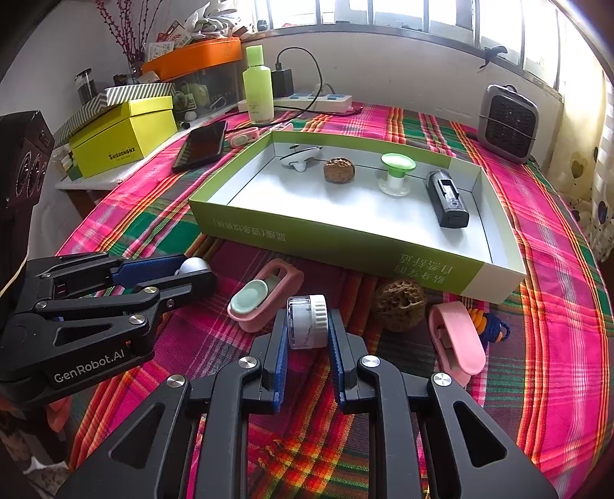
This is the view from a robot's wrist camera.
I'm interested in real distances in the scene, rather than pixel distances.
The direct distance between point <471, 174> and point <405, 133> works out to seventeen centimetres.
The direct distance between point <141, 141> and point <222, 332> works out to forty-three centimetres.
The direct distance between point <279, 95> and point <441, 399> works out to fifty-six centimetres.
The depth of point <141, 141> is thirty-four centimetres.
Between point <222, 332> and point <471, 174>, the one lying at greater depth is point <471, 174>.
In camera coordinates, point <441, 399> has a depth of five centimetres.
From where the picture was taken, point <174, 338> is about thirteen centimetres away.
